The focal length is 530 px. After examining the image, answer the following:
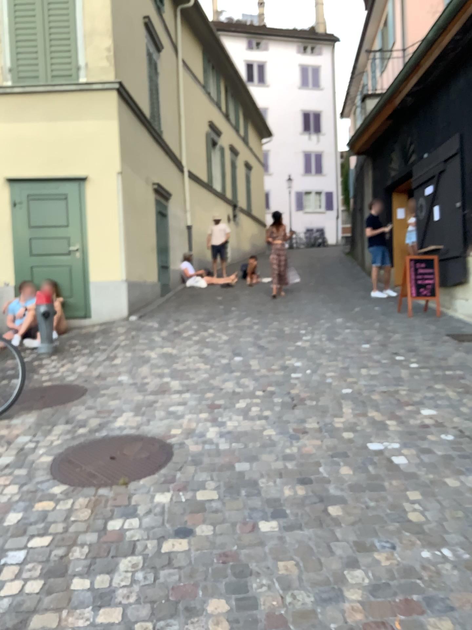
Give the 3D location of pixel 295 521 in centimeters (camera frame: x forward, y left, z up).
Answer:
(252, -28, -101)

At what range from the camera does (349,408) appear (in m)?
4.00

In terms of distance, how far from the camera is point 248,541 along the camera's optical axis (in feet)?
7.76

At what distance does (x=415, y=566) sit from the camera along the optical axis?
85.4 inches

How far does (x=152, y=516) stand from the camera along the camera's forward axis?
258 cm

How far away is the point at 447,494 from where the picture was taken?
2734 millimetres

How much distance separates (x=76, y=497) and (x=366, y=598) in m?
1.56

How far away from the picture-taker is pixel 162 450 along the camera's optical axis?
3.35 meters

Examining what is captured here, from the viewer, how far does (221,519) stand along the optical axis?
2541 millimetres

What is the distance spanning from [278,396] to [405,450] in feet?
4.23

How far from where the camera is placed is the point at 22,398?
14.4 feet

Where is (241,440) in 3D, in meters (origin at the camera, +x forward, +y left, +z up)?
(3.46, -0.04, -0.86)

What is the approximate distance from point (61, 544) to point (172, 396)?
2.08 m

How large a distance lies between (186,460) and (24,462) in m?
0.99

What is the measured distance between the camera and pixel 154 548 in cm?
233

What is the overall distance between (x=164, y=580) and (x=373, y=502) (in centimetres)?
113

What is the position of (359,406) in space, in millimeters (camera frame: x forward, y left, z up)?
(4047, -942, -744)
